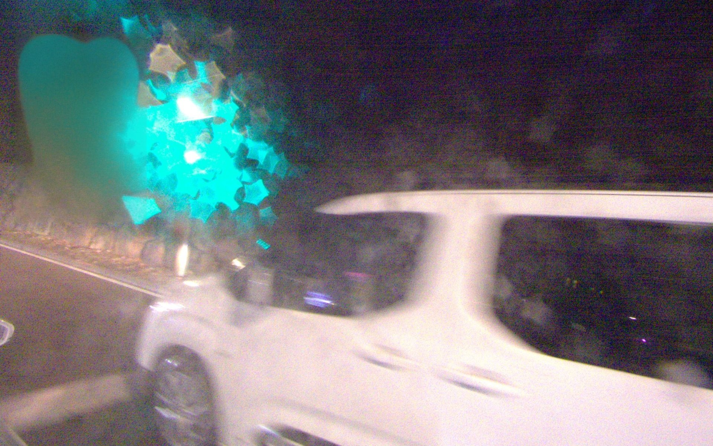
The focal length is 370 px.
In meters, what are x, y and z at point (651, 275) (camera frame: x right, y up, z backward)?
(0.99, -0.14, -1.23)

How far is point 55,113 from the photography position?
21.4 m

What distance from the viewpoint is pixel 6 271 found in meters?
7.11

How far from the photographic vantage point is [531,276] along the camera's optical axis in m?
1.34

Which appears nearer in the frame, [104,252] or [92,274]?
[92,274]

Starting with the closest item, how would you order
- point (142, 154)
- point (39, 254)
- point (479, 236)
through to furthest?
1. point (479, 236)
2. point (39, 254)
3. point (142, 154)

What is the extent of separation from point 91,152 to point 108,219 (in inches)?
609

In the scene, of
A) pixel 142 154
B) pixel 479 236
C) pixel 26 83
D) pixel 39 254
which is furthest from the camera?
pixel 26 83

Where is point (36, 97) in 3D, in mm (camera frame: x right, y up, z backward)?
(-19004, 7677, -21660)

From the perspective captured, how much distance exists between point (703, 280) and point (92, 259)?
1103cm

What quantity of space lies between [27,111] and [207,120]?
22.5 meters

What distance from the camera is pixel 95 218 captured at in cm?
1064

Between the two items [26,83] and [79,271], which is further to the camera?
[26,83]

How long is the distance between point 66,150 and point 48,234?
54.5 feet

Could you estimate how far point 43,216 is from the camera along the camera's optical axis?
12.4 metres

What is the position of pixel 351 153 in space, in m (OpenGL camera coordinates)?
(-0.20, 2.37, -11.37)

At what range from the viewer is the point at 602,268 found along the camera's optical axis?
1.31 m

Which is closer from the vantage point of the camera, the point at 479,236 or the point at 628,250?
the point at 628,250

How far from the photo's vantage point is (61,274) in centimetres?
760

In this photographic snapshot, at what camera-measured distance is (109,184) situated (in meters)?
10.7

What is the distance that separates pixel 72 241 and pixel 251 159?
5.88 meters

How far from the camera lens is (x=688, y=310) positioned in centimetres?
119

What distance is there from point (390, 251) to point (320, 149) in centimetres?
1031
